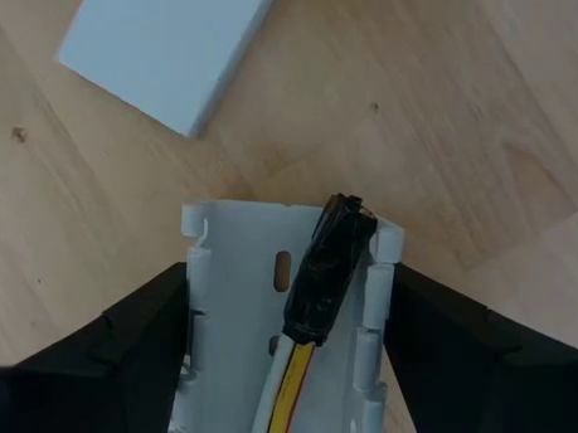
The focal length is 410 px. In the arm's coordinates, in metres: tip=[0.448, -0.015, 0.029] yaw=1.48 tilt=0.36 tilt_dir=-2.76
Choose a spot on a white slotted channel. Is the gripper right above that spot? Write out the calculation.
White slotted channel: at (253, 293)
Where the gripper would land: (281, 281)
Offset right in the picture ≈ -0.006 m
Offset up in the picture ≈ -0.002 m
Picture right, in the arm's axes = (cos(yaw), sin(yaw)) = (cos(1.48), sin(1.48)) = (0.091, 0.996)
Picture up, in the arm's axes = (-sin(yaw), cos(yaw)) = (-0.996, 0.091)
Move = offset right · picture right + offset up · picture up = -0.006 · (0.091, 0.996) + (-0.002) · (-0.996, 0.091) = (0.001, -0.006) m
Goal = tip + move = (0.448, -0.015) + (0.001, -0.006) = (0.449, -0.021) m
Length of the move = √(0.001² + (-0.006)²) = 0.006 m
Lined up (within 0.02 m)? 0.006 < 0.02, so yes
